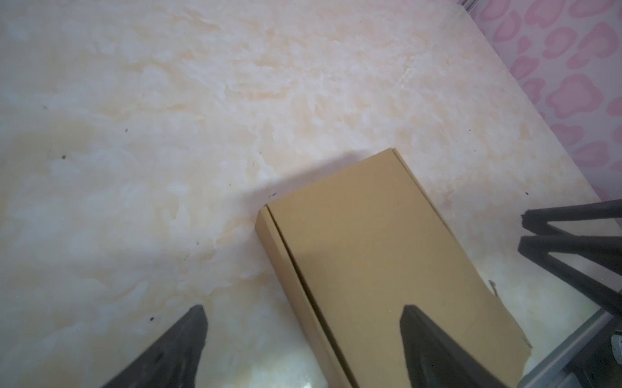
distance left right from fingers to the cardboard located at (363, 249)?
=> My estimate is 4.6 cm to the right.
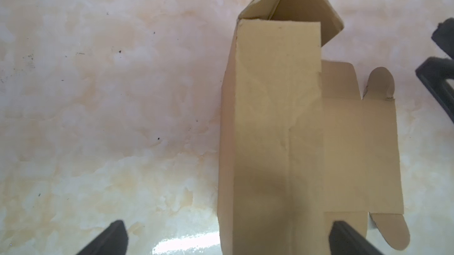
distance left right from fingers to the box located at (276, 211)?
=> My estimate is 2.5 cm to the right.
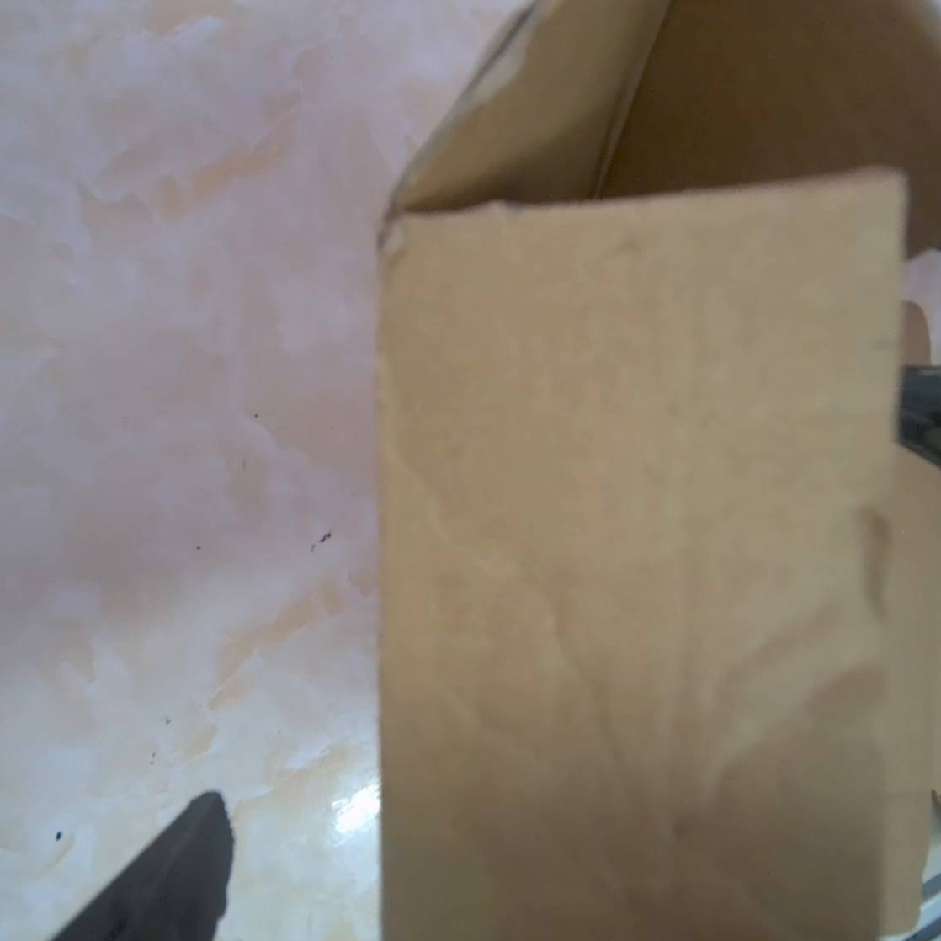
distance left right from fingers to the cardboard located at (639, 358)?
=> My estimate is 1.7 cm to the right.
